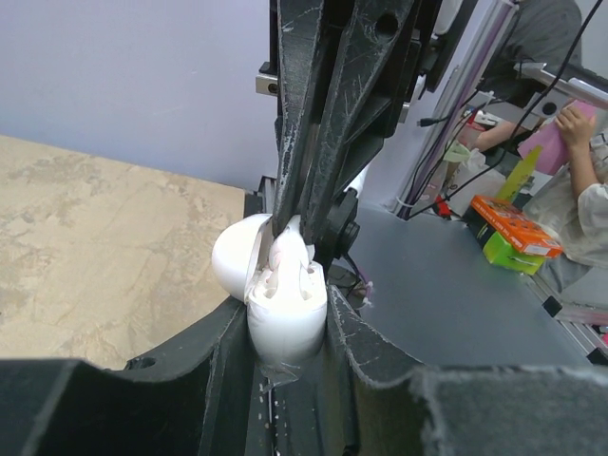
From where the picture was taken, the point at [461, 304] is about 59 cm away.
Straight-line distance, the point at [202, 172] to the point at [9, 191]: 31 cm.
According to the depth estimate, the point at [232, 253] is 11 cm from the camera.
